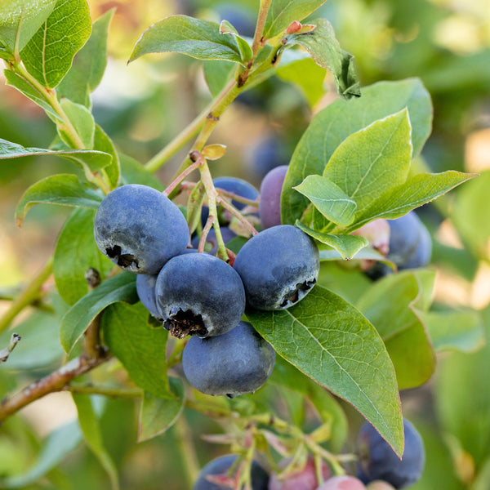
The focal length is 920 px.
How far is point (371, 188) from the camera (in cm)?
16.6
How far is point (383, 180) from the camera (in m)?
0.166
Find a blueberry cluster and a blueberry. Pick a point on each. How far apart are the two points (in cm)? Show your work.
Blueberry cluster: pixel (207, 282), depth ≈ 14.6 cm
Blueberry: pixel (140, 229), depth ≈ 14.8 cm
Difference in the image plane ≈ 1.4 cm
Depth difference = 14.8 − 14.6 = 0.2 cm
Total distance = √(difference in the image plane² + depth difference²) = √(1.4² + 0.2²) = 1.4 cm
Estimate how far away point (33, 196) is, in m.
0.167
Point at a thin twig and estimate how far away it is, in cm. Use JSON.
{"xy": [237, 215], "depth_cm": 16.2}
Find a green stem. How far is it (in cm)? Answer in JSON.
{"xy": [213, 209], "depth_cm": 15.8}
